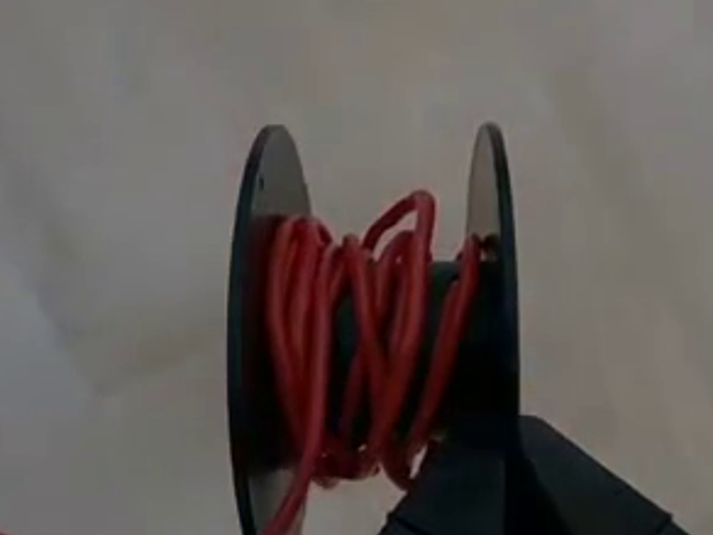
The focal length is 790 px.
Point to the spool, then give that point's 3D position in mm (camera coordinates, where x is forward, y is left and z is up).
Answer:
(369, 348), at (108, -2, -11)

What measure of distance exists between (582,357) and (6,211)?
0.456ft

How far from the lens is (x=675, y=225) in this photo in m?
0.190

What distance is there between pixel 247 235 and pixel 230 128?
84mm

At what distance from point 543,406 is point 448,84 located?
81 mm

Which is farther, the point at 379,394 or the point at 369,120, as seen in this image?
the point at 369,120

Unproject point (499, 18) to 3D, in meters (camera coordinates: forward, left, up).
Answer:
(0.190, -0.034, 0.059)

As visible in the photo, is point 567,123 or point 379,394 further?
point 567,123

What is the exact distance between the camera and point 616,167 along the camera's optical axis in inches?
7.48

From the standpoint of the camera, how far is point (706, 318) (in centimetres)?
19.0

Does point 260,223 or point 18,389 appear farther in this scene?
point 18,389

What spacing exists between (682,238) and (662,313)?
19 mm

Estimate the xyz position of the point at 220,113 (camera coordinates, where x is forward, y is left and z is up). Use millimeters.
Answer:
(189, 31, 35)

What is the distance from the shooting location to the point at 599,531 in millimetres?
67

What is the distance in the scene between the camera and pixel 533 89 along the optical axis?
190 millimetres

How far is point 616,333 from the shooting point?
190 millimetres

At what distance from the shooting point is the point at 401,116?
7.47 inches

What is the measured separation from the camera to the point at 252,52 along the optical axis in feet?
0.622
